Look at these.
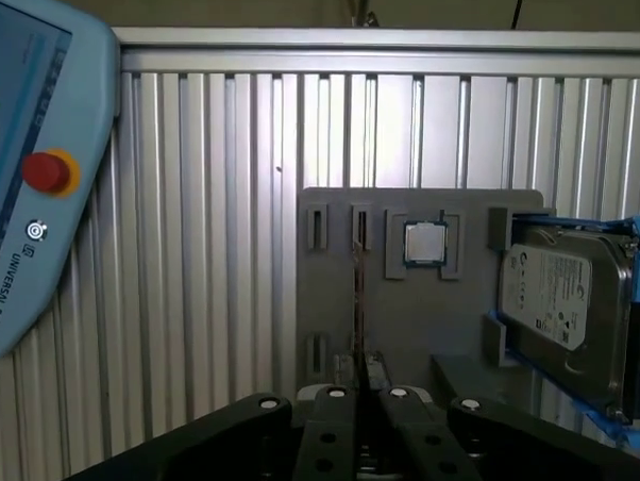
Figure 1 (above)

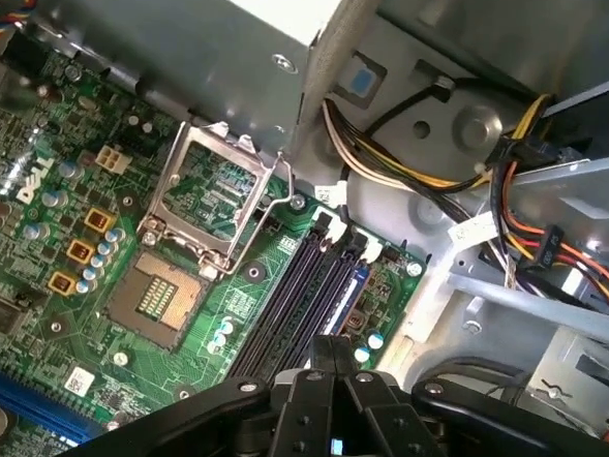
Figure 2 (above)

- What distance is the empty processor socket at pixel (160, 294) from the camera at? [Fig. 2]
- The depth is 212 mm.
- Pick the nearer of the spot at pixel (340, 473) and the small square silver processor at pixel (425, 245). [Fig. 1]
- That's the spot at pixel (340, 473).
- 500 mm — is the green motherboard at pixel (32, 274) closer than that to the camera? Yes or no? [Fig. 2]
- Yes.
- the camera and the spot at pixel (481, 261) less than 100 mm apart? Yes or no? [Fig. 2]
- No.
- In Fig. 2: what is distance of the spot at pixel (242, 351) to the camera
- Looks like 209 mm.
